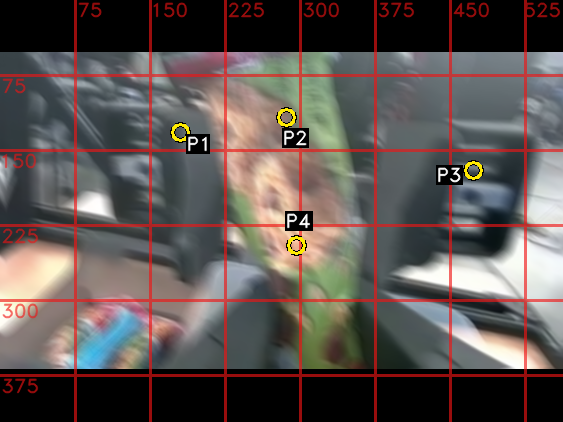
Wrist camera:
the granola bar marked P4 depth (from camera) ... 9 cm
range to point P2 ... 9 cm
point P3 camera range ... 17 cm
